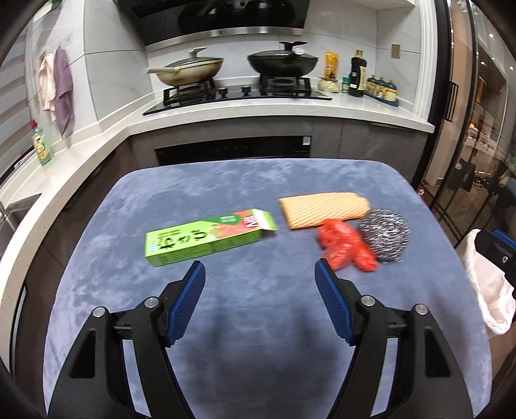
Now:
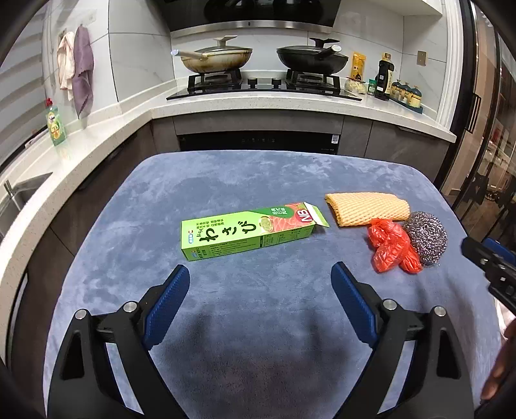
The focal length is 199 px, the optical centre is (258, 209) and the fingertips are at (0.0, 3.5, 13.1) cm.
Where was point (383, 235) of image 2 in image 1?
[331, 235]
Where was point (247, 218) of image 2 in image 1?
[200, 227]
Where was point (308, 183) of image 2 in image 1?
[265, 189]
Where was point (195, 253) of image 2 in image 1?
[157, 260]
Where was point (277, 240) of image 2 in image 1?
[228, 245]
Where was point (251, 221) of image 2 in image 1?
[203, 229]
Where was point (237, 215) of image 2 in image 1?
[192, 225]
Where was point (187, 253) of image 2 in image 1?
[151, 260]
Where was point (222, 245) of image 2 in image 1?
[178, 251]
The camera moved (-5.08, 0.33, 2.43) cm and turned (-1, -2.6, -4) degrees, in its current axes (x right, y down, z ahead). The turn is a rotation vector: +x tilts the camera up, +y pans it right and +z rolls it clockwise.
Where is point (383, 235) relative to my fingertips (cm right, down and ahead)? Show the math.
Match in image 1: (331, 235)
Lens distortion: too large to triangulate
Estimated depth ~ 20.0 cm
Right of the camera ~ 14.7 cm
Down from the camera ~ 3.1 cm
From the fingertips = (right, down, depth) - fingertips = (14.7, 3.1, 20.0) - (0.0, 3.5, 13.1) = (14.7, -0.4, 6.9) cm
Between the fingers? no
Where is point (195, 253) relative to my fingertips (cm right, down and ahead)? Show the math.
Match in image 1: (157, 260)
Lens distortion: too large to triangulate
Estimated depth ~ 20.0 cm
Right of the camera ~ -6.7 cm
Down from the camera ~ 4.7 cm
From the fingertips = (right, down, depth) - fingertips = (-6.7, 4.7, 20.0) - (0.0, 3.5, 13.1) = (-6.7, 1.2, 6.9) cm
Between the fingers? no
